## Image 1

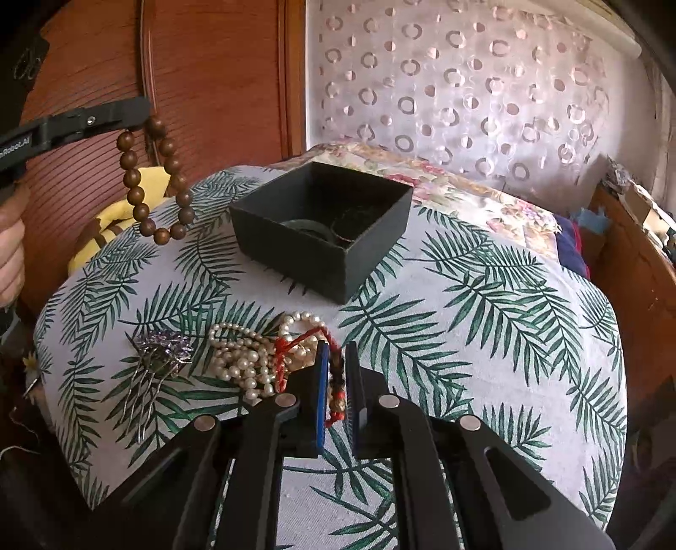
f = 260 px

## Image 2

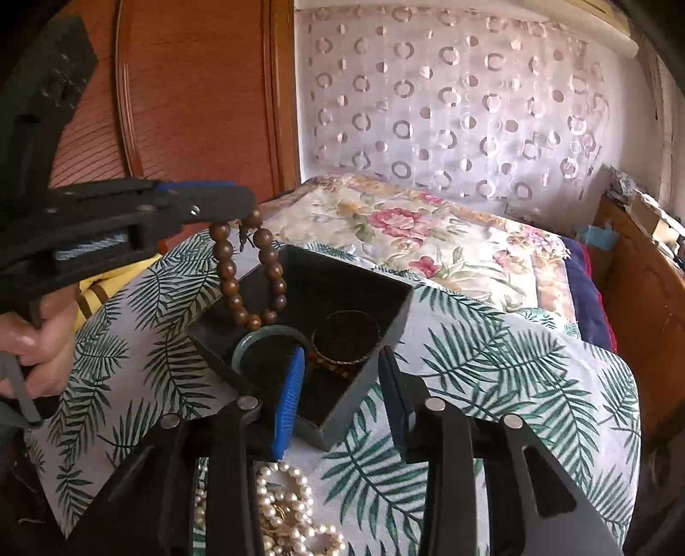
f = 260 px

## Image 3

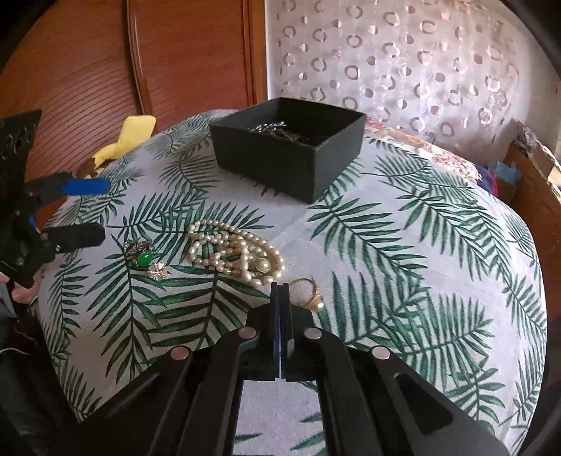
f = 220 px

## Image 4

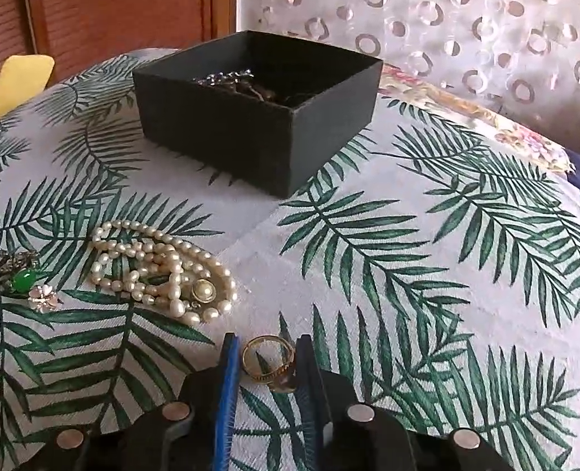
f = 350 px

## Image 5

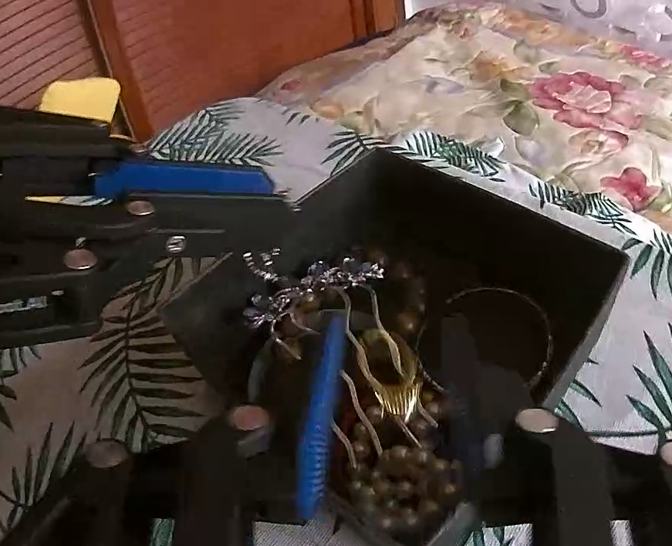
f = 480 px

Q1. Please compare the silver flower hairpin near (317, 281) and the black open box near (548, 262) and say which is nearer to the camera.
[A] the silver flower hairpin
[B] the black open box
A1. B

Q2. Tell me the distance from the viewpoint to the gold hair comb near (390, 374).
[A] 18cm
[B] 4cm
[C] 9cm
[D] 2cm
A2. A

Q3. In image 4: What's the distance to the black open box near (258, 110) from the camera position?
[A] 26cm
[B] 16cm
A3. B

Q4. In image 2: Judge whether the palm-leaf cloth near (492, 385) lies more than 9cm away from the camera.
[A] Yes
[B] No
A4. A

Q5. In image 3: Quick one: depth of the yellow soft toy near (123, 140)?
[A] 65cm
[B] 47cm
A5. B

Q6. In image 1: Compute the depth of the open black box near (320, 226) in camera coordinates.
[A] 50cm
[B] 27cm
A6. B

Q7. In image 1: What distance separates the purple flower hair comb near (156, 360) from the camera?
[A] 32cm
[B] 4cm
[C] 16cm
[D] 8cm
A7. C

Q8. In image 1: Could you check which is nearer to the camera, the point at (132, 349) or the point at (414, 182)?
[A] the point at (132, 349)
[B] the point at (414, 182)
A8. A

